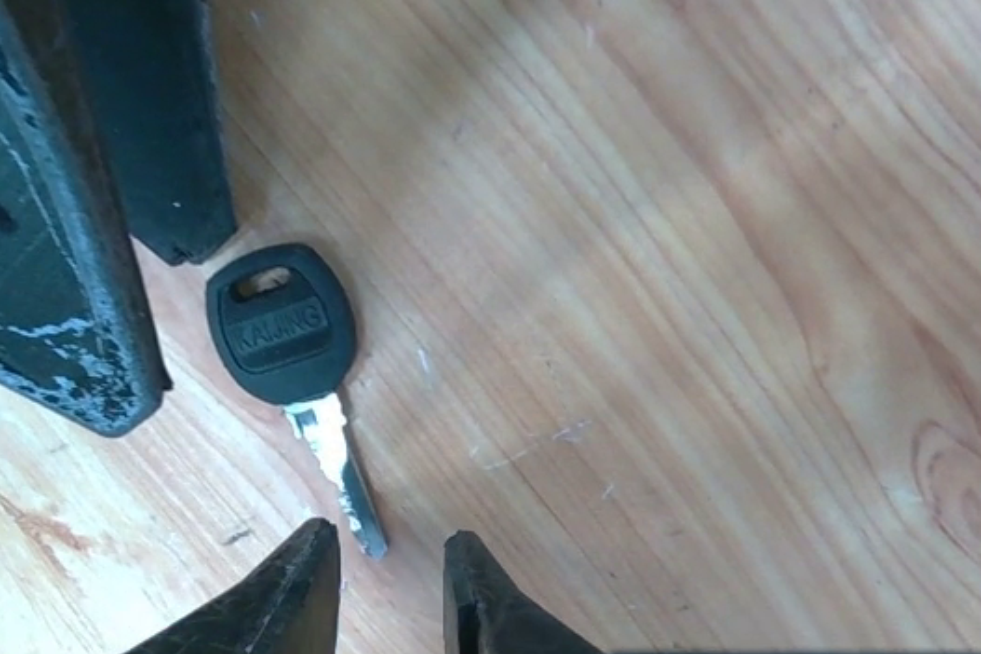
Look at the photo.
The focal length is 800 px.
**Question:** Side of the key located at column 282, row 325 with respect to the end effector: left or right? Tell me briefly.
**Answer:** For the key, it's left.

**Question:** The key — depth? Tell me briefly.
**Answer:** Close to 6 inches.

